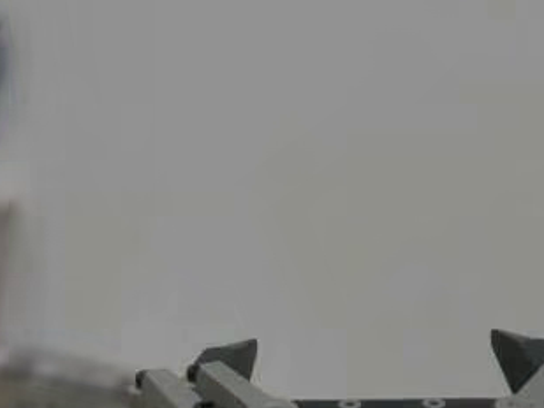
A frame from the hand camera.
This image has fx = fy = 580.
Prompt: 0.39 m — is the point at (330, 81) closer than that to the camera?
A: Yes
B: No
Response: B

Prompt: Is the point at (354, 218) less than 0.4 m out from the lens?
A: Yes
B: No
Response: B

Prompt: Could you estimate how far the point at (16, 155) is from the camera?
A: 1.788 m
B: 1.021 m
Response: B

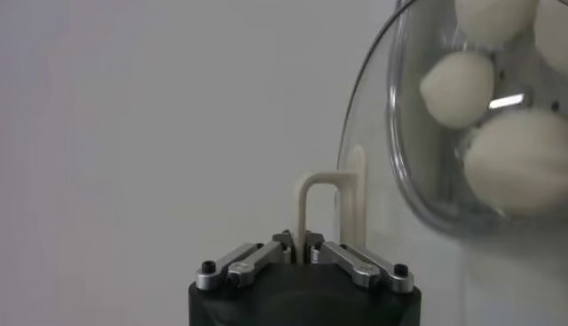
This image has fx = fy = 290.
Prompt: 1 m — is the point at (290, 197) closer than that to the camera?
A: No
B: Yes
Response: B

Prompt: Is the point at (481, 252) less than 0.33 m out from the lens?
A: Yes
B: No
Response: B

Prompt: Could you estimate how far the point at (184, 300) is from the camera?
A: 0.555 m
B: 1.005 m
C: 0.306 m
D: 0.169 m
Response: A

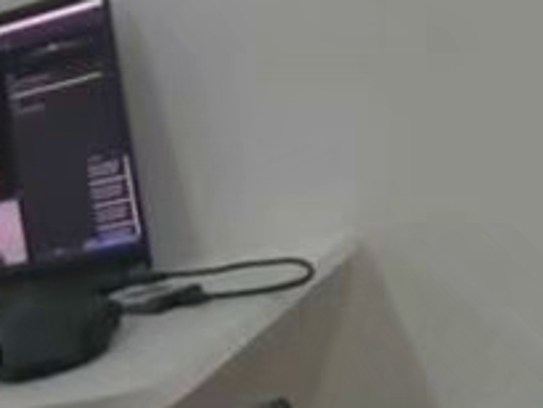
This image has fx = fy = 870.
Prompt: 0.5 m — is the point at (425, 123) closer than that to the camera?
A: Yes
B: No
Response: B

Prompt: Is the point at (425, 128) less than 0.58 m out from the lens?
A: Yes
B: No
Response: B

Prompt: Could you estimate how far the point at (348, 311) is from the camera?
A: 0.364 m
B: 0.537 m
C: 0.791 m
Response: C

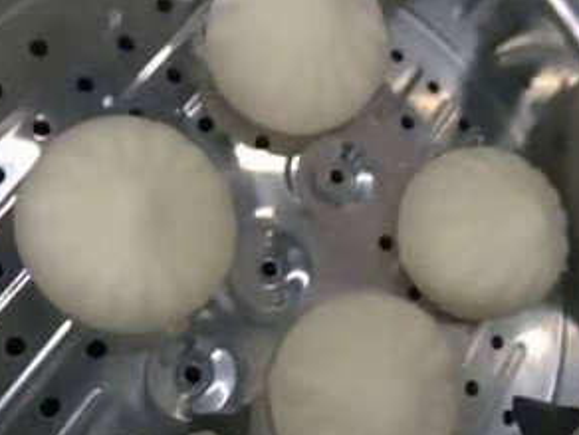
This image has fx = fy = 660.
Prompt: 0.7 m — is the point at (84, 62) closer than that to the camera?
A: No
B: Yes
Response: B

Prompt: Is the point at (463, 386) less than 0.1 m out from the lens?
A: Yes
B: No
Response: B

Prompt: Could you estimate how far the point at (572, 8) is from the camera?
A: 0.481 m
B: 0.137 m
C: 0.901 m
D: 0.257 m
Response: D

